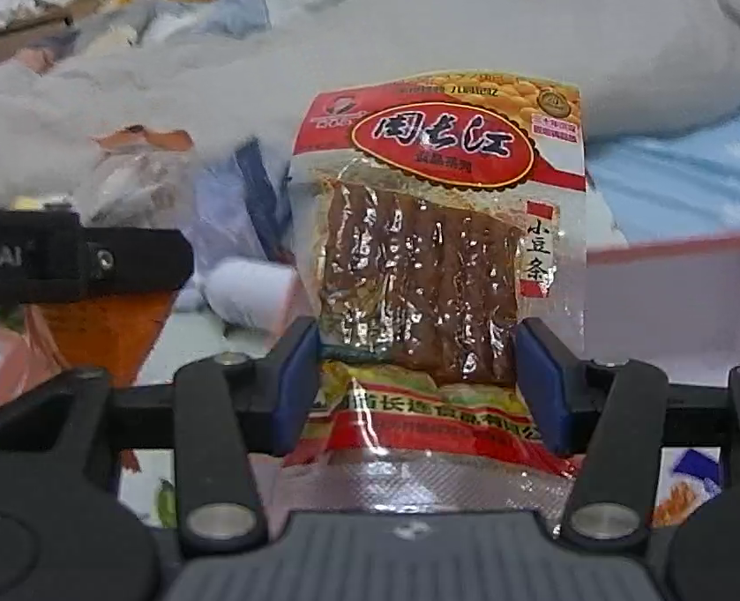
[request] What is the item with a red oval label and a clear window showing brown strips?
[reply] It is a sealed plastic packet of snack food with Chinese writing on it.
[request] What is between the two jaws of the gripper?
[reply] A packaged snack
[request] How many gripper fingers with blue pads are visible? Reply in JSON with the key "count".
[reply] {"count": 2}
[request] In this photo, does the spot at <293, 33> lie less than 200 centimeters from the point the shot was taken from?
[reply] Yep.
